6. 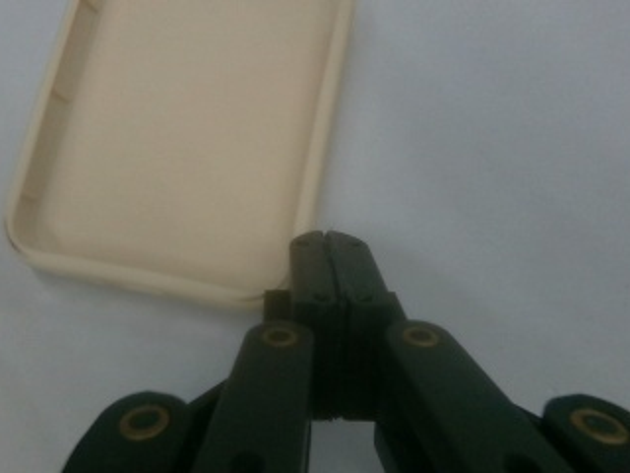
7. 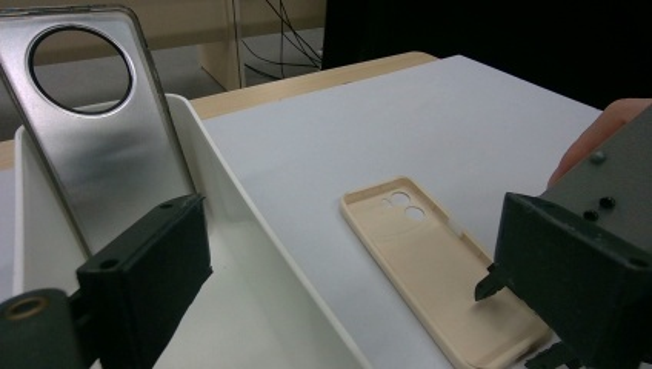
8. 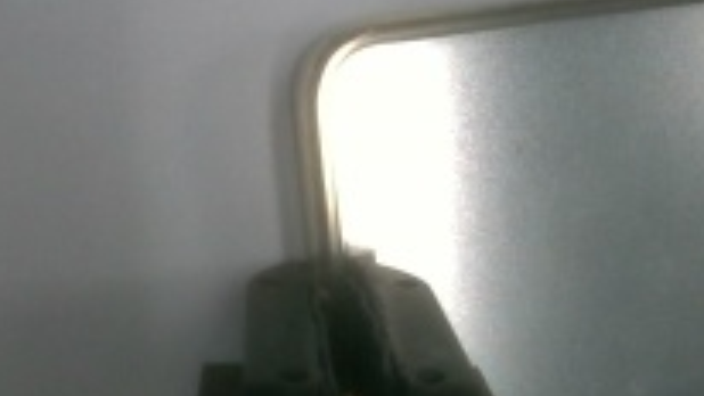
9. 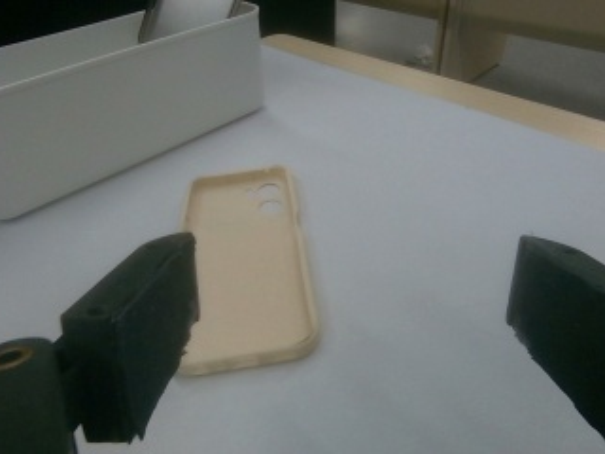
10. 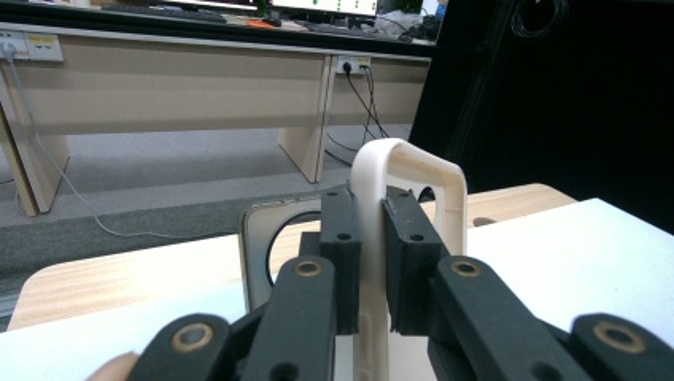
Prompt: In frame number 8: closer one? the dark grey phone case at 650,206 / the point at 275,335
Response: The point at 275,335 is closer.

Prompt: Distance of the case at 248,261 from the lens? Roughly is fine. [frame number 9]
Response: The depth is 26 cm.

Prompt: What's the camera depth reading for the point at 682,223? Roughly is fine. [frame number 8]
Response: Around 12 cm.

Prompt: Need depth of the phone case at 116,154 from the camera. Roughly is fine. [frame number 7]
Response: The depth is 22 cm.

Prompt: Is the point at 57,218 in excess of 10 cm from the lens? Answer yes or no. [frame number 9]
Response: yes

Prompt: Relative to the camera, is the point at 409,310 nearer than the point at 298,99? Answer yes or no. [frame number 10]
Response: yes

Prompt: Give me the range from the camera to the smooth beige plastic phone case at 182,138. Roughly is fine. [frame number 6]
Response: Approximately 12 cm.

